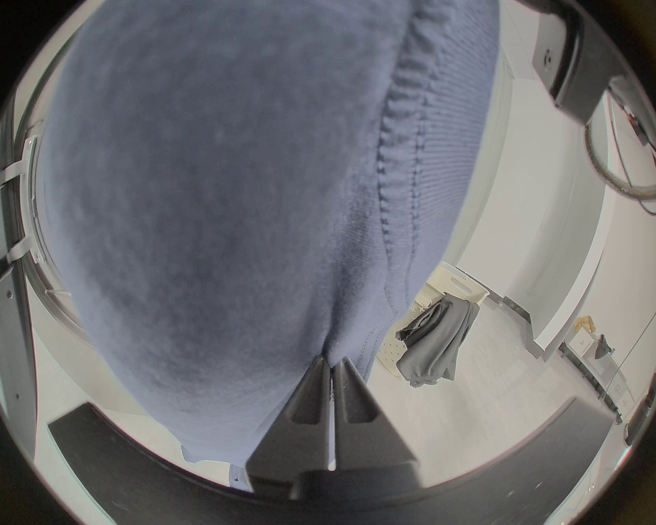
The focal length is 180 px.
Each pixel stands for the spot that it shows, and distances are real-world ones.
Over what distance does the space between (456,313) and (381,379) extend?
33.7 centimetres

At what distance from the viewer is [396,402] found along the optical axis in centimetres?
44.0

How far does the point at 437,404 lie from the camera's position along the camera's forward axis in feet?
1.457

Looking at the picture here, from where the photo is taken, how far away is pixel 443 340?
0.367 m

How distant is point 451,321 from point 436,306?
0.172 feet

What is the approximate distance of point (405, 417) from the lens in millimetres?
396

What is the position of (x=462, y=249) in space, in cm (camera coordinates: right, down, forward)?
(164.2, -15.2, 182.9)

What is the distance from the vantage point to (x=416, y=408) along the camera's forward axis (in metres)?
0.428

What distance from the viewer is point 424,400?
0.458 meters

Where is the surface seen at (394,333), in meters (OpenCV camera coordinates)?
(0.210, 0.226, 0.515)

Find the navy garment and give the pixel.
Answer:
(227, 205)

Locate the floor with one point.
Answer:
(491, 403)

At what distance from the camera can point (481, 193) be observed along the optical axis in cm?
142.8

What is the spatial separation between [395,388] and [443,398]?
21.1 centimetres

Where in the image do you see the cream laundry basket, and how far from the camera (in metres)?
(459, 281), 0.663 metres

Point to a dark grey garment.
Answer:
(437, 339)

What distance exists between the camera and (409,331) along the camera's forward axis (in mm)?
429

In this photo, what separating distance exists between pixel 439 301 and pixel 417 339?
0.369 feet
